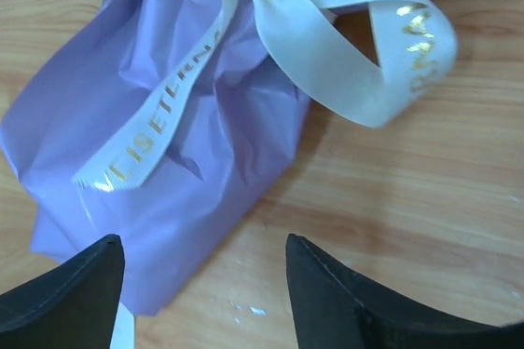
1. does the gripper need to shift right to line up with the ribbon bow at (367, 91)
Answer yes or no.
Yes.
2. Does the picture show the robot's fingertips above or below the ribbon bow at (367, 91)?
In the picture, the robot's fingertips are below the ribbon bow at (367, 91).
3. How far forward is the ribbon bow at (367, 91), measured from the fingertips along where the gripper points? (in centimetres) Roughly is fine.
The ribbon bow at (367, 91) is 5 centimetres ahead.
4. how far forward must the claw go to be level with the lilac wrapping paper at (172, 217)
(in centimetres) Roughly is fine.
The lilac wrapping paper at (172, 217): 3 centimetres.
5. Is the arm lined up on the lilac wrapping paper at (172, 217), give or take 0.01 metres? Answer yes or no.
No.
